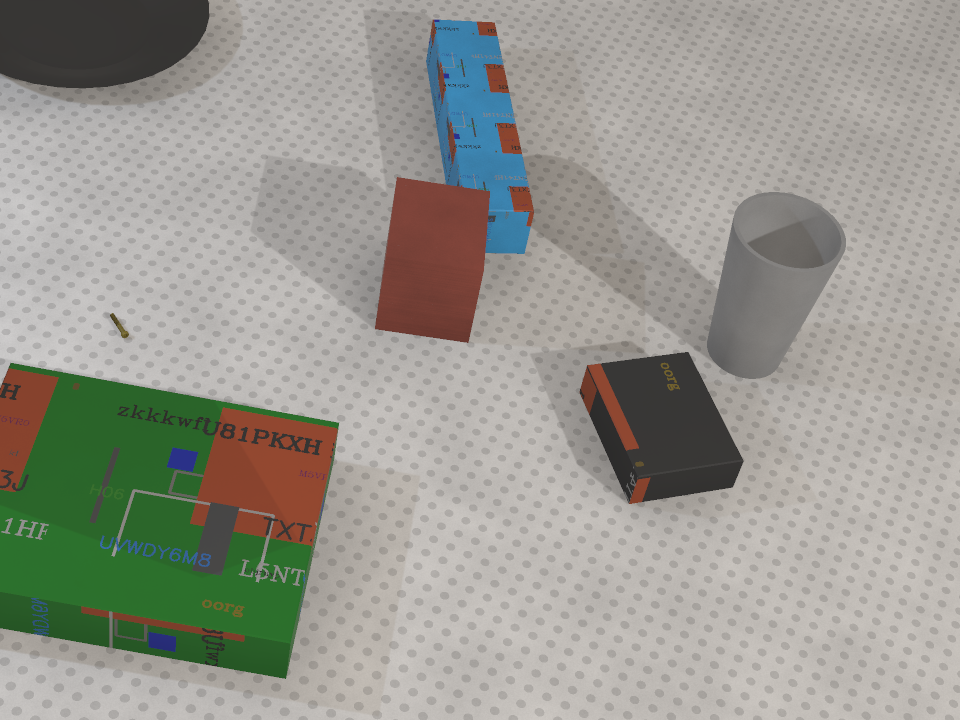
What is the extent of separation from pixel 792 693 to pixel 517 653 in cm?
15.5

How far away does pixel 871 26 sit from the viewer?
141.4 centimetres

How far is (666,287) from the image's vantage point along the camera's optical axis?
1167 mm

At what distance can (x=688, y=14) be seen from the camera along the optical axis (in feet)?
4.548

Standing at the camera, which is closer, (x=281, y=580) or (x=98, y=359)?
(x=281, y=580)

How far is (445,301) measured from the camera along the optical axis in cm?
107.9

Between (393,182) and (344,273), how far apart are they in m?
0.098

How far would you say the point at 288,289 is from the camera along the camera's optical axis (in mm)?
1113

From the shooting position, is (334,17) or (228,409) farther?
(334,17)

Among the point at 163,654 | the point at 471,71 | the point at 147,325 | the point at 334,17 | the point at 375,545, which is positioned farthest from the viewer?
the point at 334,17

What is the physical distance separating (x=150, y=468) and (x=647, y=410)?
0.300 metres

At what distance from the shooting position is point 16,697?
0.888m

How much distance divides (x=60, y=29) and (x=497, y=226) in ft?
1.188

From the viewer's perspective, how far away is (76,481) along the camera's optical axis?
941 mm

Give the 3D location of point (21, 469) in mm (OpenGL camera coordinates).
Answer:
(-249, -59, -941)

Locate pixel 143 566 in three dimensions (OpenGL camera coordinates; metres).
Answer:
(-0.177, -0.108, -0.911)

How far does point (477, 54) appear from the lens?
1244 mm
